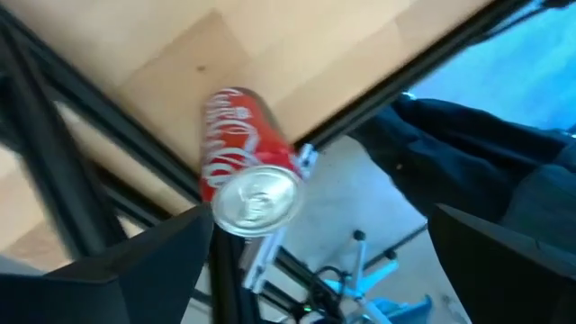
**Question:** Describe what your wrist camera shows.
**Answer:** A red Coca-Cola can with a silver end is in view between the dark gripper fingers, with pale wooden panels and black bars behind it, and a person's dark clothing and some bright blue objects in the background.

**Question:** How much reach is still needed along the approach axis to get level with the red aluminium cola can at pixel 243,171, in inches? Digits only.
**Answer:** 2.1

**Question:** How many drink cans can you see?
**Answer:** Just one

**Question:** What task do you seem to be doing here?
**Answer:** Handling a drink can

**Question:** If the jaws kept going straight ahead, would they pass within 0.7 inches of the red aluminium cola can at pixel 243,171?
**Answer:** no

